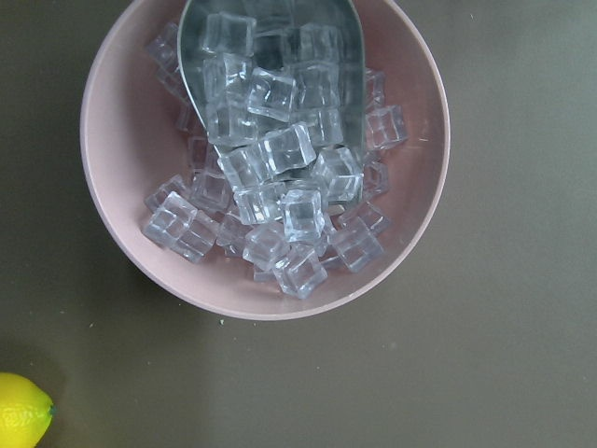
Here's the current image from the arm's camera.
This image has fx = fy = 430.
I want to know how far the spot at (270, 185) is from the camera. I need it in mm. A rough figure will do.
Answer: 248mm
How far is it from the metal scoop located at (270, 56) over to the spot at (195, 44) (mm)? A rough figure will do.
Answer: 41mm
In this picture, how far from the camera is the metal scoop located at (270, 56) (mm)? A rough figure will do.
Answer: 243mm
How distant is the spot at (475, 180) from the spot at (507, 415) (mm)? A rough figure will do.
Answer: 197mm
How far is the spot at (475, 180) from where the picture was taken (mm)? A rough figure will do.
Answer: 342mm
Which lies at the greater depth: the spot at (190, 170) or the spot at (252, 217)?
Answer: the spot at (190, 170)
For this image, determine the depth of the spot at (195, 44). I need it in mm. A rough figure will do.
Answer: 236mm
